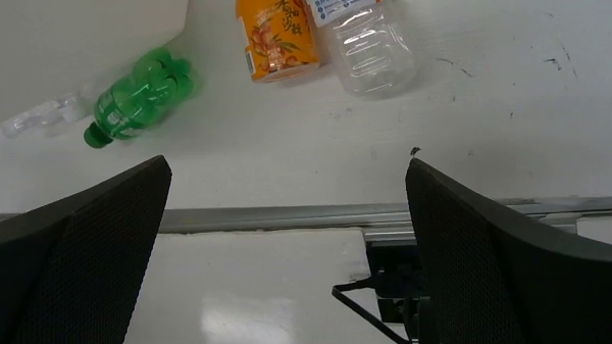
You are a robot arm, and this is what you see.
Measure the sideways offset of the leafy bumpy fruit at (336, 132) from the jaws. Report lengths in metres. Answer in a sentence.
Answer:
I'd need a view that shows the leafy bumpy fruit, and this one doesn't.
